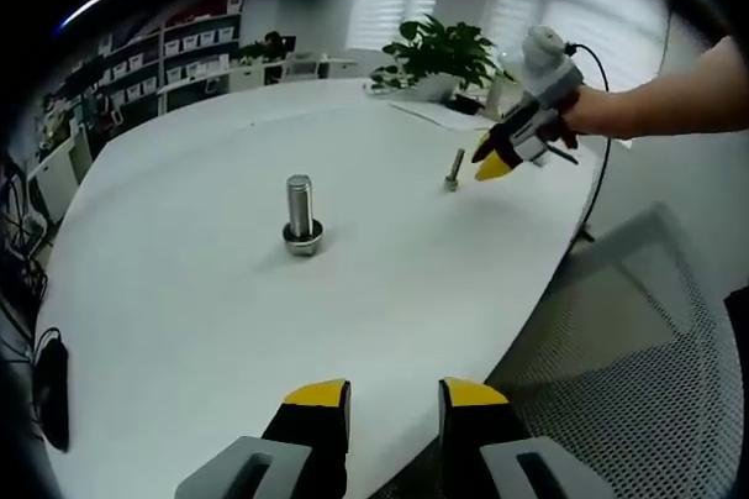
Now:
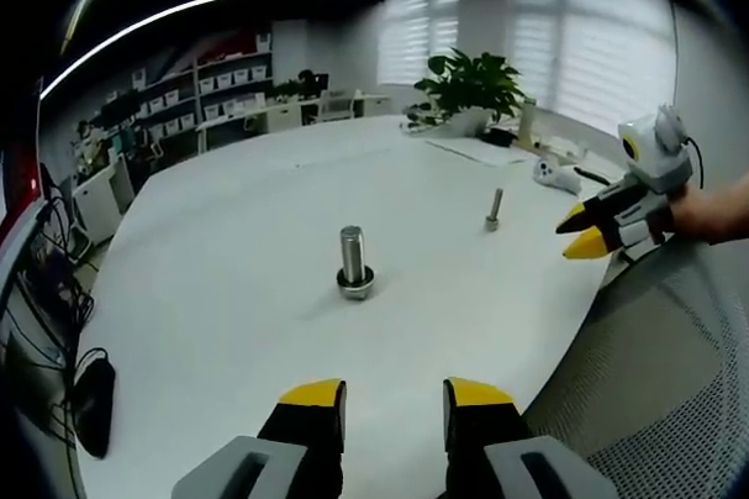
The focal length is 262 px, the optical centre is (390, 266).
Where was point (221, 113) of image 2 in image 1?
[184, 75]
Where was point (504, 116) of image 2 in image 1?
[472, 86]
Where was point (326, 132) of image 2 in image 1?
[287, 92]
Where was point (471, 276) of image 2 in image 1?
[427, 234]
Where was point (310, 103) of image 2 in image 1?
[274, 65]
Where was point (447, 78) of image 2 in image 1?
[417, 43]
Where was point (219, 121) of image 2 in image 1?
[180, 84]
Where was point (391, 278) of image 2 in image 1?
[341, 233]
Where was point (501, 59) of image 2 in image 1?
[476, 30]
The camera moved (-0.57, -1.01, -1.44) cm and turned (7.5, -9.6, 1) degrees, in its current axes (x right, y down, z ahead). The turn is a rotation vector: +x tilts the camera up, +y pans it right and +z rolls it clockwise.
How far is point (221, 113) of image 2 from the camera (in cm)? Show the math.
In image 1: (184, 75)
Lens distortion: too large to triangulate
Depth ≈ 370.6 cm
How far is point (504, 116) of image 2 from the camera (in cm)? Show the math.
In image 1: (472, 86)
Lens distortion: too large to triangulate
Depth ≈ 88.8 cm
